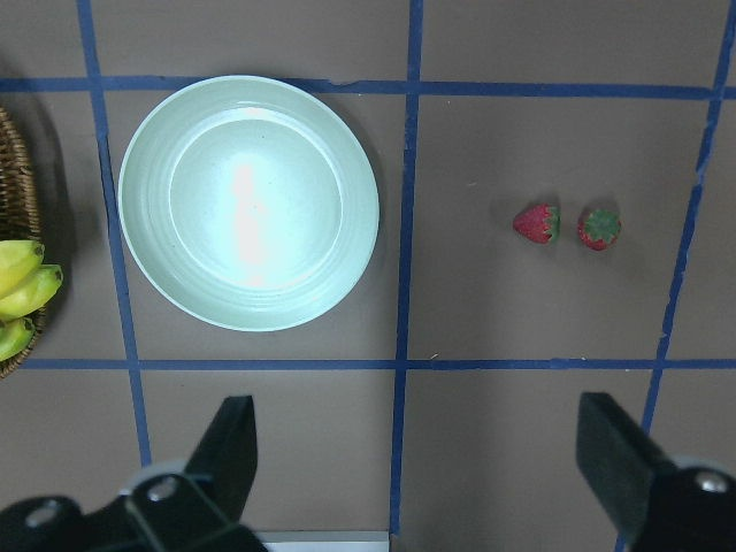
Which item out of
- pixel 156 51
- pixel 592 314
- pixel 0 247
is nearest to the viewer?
pixel 0 247

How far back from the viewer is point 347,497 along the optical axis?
0.534m

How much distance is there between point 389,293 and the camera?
46.4 centimetres

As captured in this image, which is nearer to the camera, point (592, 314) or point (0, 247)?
point (0, 247)

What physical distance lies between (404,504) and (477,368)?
16.6 cm

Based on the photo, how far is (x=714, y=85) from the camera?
416 millimetres

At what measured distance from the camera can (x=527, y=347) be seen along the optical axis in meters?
0.486

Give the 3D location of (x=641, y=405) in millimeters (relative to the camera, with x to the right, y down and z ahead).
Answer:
(251, 124, 511)

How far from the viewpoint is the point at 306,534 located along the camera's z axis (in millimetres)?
548

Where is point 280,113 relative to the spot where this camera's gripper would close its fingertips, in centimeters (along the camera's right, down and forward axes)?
(-8.4, -15.9, 24.2)

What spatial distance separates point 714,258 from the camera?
46.5cm

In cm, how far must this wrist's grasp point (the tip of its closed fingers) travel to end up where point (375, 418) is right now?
35.9

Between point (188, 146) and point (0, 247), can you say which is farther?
point (188, 146)

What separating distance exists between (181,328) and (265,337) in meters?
0.072

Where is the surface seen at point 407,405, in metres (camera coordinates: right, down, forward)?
(0.028, 0.122, 0.501)

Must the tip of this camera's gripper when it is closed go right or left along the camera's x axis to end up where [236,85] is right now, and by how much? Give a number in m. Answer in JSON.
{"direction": "left", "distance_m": 0.112}

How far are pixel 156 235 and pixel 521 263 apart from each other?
300mm

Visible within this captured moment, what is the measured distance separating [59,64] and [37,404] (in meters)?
0.298

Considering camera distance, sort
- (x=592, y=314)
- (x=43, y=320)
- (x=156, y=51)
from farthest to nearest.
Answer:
(x=592, y=314), (x=43, y=320), (x=156, y=51)

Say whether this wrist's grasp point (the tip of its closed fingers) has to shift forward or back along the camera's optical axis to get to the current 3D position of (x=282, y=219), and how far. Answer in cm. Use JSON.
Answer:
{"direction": "forward", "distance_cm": 27.3}

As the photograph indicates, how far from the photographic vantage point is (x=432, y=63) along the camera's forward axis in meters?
0.403

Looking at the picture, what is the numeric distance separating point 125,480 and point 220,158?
33.0 cm

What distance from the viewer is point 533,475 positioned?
53.3 cm

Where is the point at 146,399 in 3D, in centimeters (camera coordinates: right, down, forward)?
(-21.0, 11.4, 49.0)

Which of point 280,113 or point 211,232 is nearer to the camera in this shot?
point 280,113

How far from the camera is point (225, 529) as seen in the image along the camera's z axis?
0.081 m

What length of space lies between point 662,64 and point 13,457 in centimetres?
66.1
